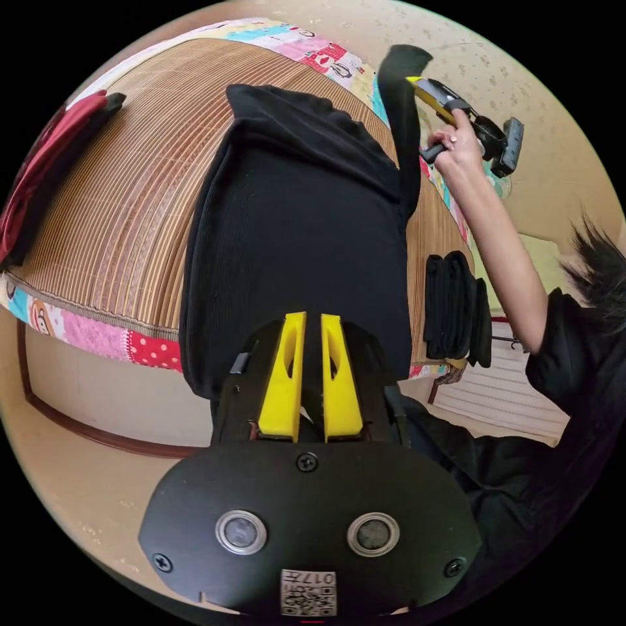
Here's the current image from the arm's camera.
Depth to the black long sleeve at 293,222, please. No need to be exact. Roughly 258 mm.
what is distance between the black long sleeve at 293,222 and pixel 161,360
No need to be exact. I get 270 mm.
what's the real distance pixel 221,304 to pixel 423,203
No need to be exact. Somewhere around 758 mm.
Camera distance of pixel 221,304? No need to be exact. Estimated at 206 mm.
Do you think pixel 423,203 or pixel 161,360 is closer to the camera? The nearer one is pixel 161,360.
I'd like to know the distance between pixel 402,261 and pixel 250,272. No need to be exact. It comes to 378 mm.
What distance separates pixel 402,261 from the camera? No need to be exact. Estimated at 428 mm.
